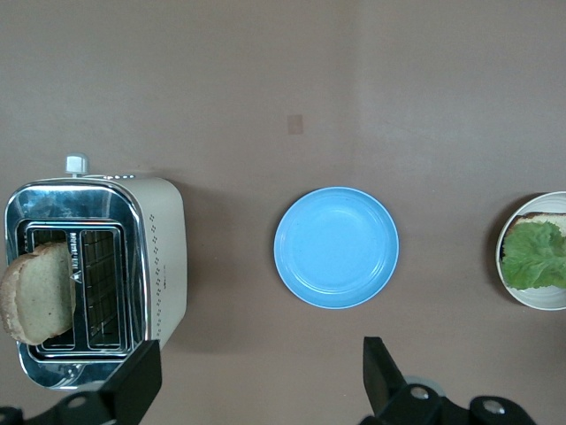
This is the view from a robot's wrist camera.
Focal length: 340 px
the depth move for the toaster to reach the lettuce leaf, relative to the camera, is farther
The photo shows the toaster, relative to the lettuce leaf, on the left.
The blue plate @ (337,238) is placed, relative to the lettuce leaf, to the left in this shot.
Pushing the blue plate @ (337,238) to the toaster moves it, in depth from the camera, closer
